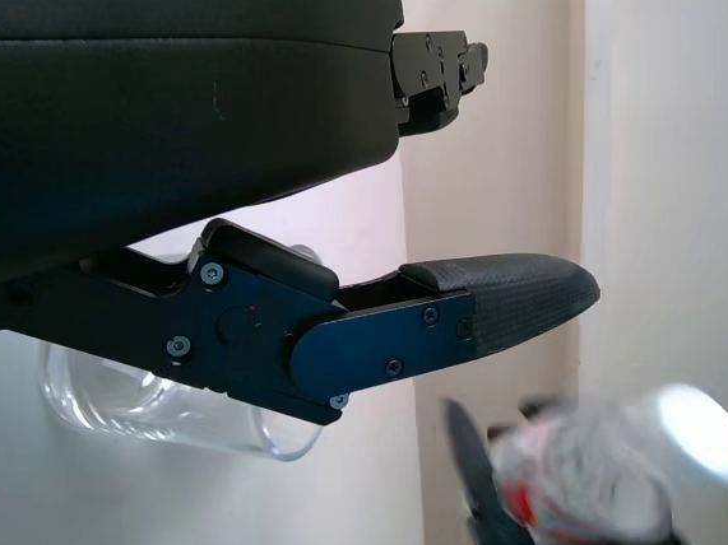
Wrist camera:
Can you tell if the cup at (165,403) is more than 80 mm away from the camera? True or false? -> true
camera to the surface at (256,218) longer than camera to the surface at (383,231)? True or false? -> false
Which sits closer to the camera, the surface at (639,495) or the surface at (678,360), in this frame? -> The surface at (639,495) sits closer.
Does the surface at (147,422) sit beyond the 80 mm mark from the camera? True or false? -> true
